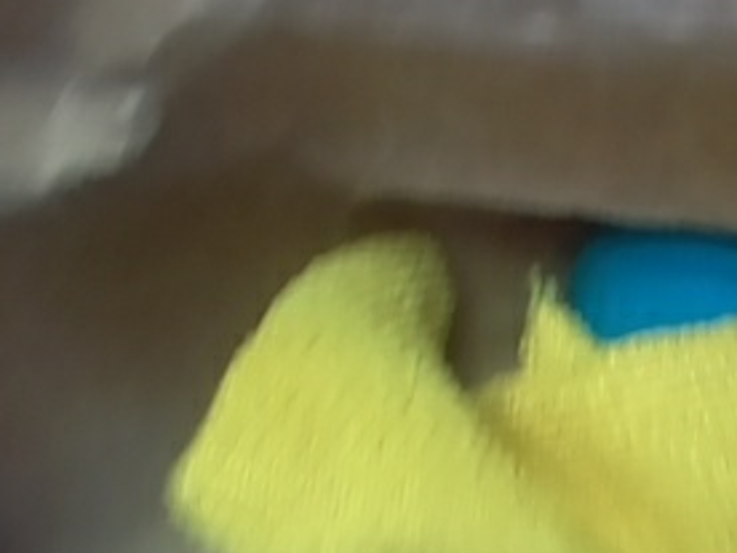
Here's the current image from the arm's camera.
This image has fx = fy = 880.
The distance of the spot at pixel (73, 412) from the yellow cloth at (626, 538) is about 86 mm.
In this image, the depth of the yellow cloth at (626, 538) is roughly 96 mm.
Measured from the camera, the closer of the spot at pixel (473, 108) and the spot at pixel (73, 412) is the spot at pixel (473, 108).
